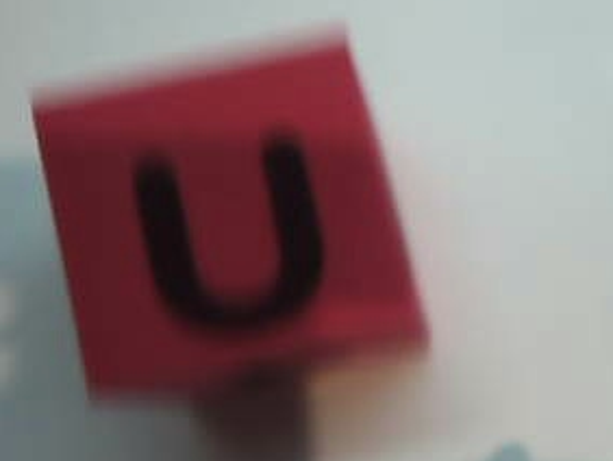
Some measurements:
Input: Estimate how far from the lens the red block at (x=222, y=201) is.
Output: 150 millimetres
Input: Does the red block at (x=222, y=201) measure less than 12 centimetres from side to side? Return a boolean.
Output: True
